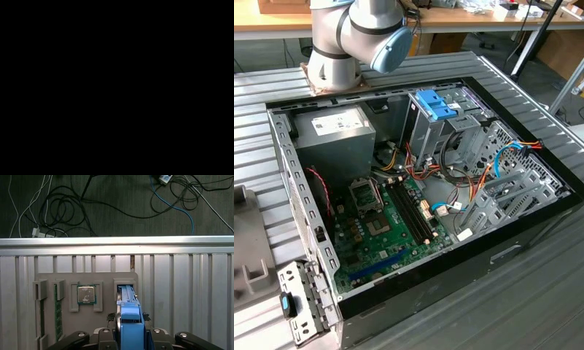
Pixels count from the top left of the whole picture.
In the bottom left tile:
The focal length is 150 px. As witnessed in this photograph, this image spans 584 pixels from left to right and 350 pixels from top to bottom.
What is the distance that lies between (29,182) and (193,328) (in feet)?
4.642

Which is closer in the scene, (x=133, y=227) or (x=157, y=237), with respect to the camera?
(x=157, y=237)

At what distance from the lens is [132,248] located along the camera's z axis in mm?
298

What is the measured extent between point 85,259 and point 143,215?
946 mm

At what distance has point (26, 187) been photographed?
3.733 feet

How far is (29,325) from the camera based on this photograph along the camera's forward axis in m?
0.300

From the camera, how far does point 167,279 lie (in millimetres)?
297

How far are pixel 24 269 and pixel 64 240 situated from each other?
10.4 cm

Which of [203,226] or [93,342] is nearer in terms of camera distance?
[93,342]

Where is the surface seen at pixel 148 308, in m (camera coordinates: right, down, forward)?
(0.065, 0.094, 0.298)

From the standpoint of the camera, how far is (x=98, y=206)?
3.699ft

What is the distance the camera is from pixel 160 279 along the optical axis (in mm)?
297

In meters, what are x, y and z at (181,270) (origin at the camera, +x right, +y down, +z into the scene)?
(0.132, 0.017, 0.297)

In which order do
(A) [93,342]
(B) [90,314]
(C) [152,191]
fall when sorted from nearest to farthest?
(A) [93,342] → (B) [90,314] → (C) [152,191]

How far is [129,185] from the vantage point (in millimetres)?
1127

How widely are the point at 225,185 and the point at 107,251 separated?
131.9 centimetres

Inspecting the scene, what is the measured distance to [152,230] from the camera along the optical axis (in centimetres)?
113.1
